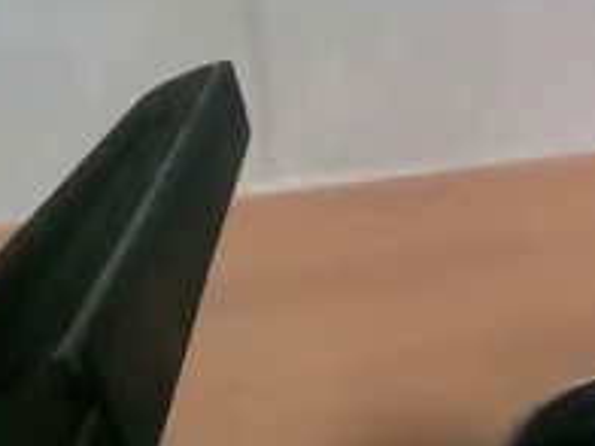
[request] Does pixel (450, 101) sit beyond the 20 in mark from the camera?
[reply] yes
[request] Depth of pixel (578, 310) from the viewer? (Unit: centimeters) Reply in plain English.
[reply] The distance from the camera to pixel (578, 310) is 72.7 cm.
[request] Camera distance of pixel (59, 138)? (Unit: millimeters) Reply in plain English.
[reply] Pixel (59, 138) is at a depth of 800 mm.
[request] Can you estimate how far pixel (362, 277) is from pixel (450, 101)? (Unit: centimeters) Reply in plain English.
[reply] Pixel (450, 101) and pixel (362, 277) are 17.2 cm apart.
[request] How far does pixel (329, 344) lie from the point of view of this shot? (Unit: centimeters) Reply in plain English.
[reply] The range from the camera to pixel (329, 344) is 71.1 cm.
